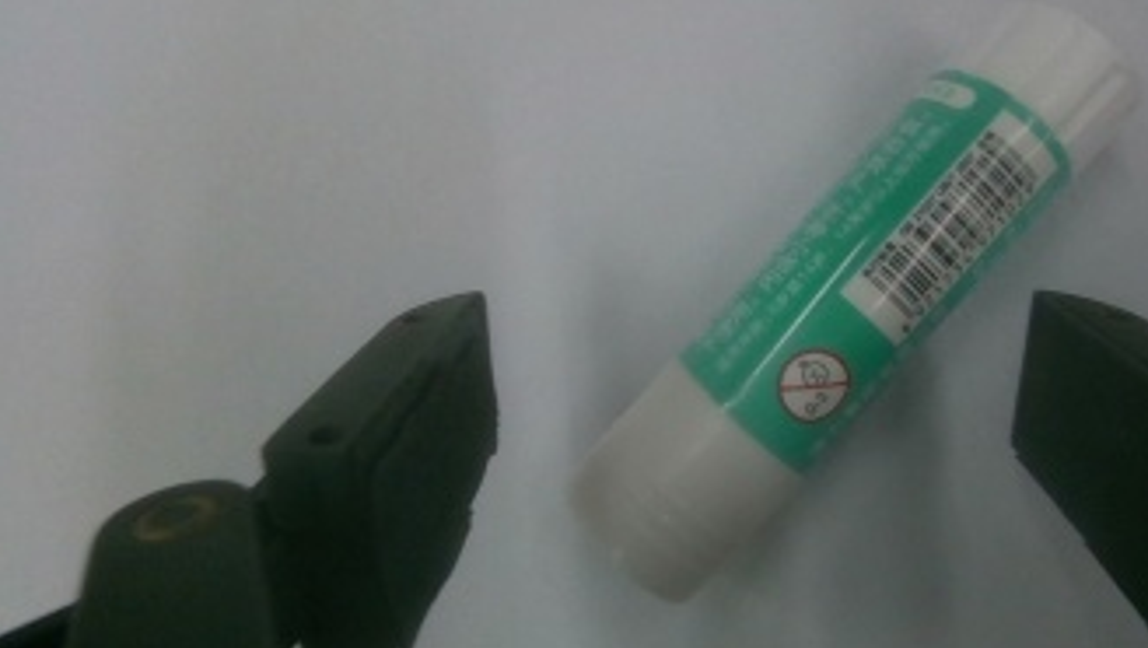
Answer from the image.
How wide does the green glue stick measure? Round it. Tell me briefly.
I'd put it at 2 centimeters.
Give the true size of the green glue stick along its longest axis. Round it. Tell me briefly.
10 centimeters, roughly.
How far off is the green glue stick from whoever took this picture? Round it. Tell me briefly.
10 centimeters or so.
